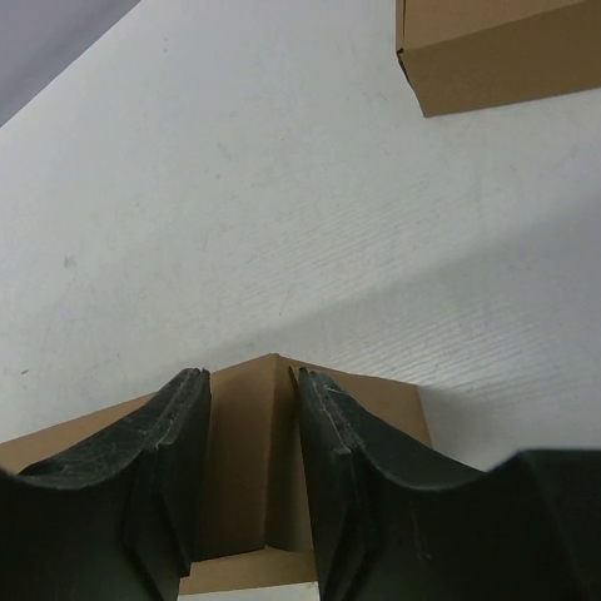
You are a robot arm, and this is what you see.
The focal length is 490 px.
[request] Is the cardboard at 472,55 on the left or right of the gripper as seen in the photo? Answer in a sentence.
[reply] In the photo, the cardboard at 472,55 is found to the right of the gripper.
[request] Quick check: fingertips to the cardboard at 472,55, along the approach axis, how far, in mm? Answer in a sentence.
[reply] Along where the gripper points, the separation between its tips and the cardboard at 472,55 is 206 mm.
